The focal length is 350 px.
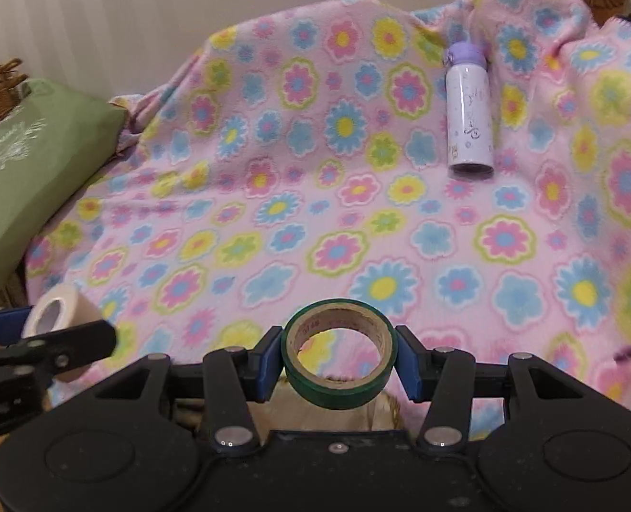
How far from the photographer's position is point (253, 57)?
506 millimetres

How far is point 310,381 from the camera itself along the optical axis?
112 mm

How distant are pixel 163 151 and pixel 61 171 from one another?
0.202 m

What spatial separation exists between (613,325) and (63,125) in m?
0.836

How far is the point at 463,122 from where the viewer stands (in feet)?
1.366

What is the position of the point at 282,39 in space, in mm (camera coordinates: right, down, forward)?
(-57, -337, 484)

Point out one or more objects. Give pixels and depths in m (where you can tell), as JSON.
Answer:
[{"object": "white roll", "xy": [61, 313]}, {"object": "green tape roll", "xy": [327, 399], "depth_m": 0.111}]

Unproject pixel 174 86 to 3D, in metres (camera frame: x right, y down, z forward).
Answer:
(-0.265, -0.309, 0.571)

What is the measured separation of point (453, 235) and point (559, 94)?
0.221m

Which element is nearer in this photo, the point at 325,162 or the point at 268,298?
the point at 268,298

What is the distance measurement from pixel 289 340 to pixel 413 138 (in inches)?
17.06

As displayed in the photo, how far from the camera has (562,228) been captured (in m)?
0.306

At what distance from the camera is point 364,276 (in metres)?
0.342

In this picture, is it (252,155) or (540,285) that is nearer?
(540,285)

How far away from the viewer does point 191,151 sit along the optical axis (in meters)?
0.592

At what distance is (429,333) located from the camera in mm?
274

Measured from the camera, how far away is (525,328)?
0.808 feet

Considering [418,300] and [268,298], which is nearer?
[418,300]
